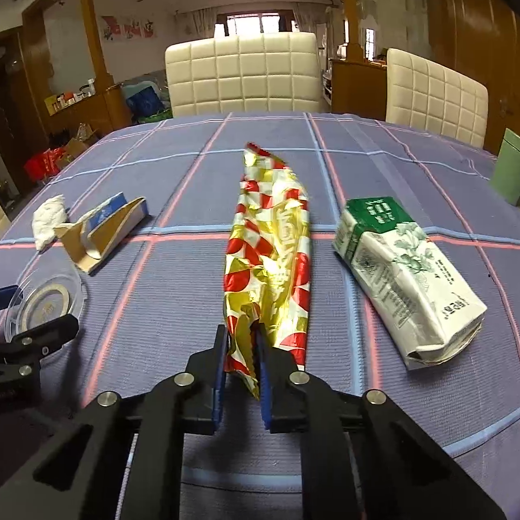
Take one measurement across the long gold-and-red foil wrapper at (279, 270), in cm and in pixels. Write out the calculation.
Physical size ≈ 5.1 cm
Edge pixels: (224, 270), (310, 270)
Apparent size = 310 − 224 = 86 px
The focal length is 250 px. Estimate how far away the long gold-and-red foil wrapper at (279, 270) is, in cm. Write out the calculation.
Depth = focal length × physical size ÷ apparent size = 250 × 5.1 ÷ 86 = 14.8 cm
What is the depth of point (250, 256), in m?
0.153
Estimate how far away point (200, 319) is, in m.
0.145
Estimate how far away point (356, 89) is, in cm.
128.2
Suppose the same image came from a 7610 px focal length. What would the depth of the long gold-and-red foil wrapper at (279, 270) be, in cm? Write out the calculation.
Depth = focal length × physical size ÷ apparent size = 7610 × 5.1 ÷ 86 = 451.3 cm
